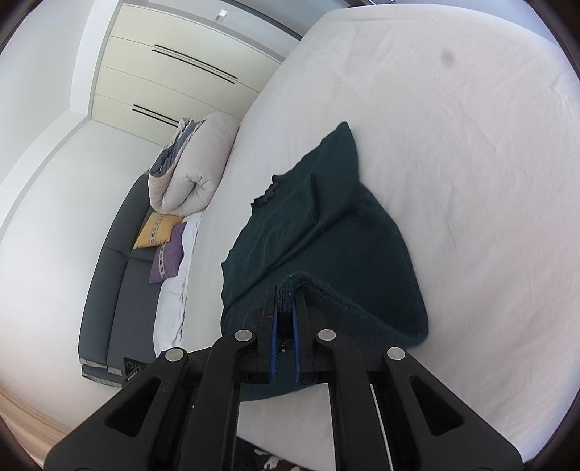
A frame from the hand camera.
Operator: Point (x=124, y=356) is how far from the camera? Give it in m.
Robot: That's 1.165 m.
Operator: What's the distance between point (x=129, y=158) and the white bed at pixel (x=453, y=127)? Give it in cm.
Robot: Approximately 310.1 cm.
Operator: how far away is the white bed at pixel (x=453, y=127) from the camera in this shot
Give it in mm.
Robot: 204 mm.
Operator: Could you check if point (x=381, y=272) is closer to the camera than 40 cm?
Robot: yes
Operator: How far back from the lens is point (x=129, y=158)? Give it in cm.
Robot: Point (x=129, y=158) sits about 225.4 cm away.
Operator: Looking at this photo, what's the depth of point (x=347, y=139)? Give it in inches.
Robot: 14.6 in or so.
